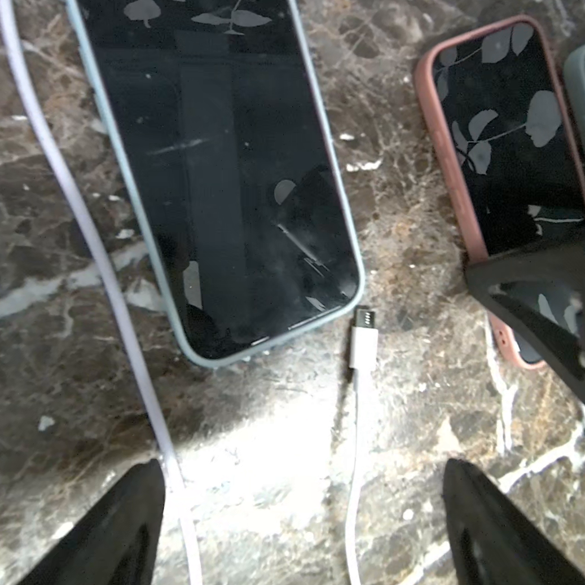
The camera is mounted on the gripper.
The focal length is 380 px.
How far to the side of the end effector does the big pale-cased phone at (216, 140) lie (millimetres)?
left by 30 millimetres
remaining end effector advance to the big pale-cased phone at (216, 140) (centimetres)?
about 7.5 centimetres
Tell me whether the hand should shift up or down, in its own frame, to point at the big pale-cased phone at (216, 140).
up
